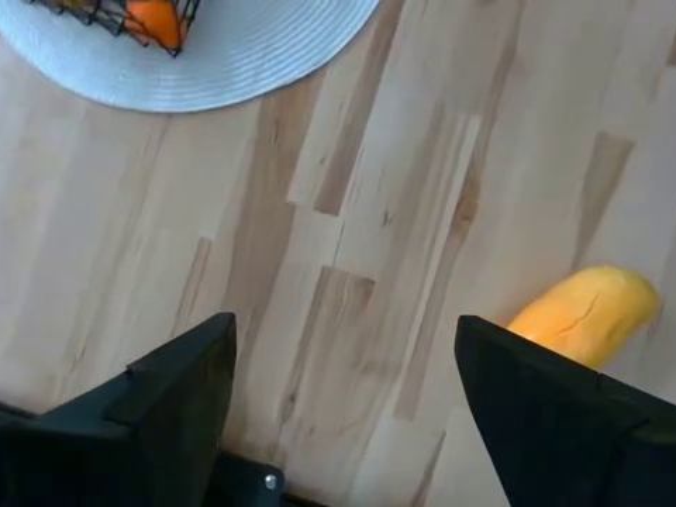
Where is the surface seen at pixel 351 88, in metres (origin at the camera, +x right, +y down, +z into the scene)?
(0.010, -0.132, 0.367)

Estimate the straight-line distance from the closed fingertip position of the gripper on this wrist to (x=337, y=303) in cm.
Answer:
24.9

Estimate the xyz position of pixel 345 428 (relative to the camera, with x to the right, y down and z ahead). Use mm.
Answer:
(6, 137, 354)

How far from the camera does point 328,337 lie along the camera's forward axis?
14.03 inches

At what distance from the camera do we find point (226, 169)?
0.36 meters

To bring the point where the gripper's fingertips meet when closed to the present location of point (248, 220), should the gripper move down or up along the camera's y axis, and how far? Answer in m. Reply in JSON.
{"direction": "up", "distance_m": 0.046}

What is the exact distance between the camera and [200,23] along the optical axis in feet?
1.19

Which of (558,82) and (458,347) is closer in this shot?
(458,347)

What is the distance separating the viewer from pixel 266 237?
0.36 m

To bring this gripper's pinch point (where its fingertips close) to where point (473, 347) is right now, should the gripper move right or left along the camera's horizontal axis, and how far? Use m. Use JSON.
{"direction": "right", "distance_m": 0.025}

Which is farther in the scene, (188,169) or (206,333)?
(188,169)

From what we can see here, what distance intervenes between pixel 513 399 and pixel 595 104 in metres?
0.37

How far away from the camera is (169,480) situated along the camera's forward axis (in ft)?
0.22

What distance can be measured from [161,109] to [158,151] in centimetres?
3.4

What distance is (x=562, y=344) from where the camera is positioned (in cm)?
31.4

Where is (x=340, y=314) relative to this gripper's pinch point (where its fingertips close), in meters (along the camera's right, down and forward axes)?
(-0.003, 0.028, 0.248)

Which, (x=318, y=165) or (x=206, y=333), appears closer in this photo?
(x=206, y=333)

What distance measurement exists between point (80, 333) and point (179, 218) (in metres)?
0.12

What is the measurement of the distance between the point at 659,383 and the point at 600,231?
0.13 m

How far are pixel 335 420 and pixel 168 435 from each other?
30.7cm

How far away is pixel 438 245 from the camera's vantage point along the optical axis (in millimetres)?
365

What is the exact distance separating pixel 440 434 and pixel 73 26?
43.8 cm

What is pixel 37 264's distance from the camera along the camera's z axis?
346 mm

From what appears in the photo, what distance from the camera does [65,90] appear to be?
355mm

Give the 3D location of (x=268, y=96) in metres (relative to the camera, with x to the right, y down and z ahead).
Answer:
(-0.056, -0.125, 0.363)
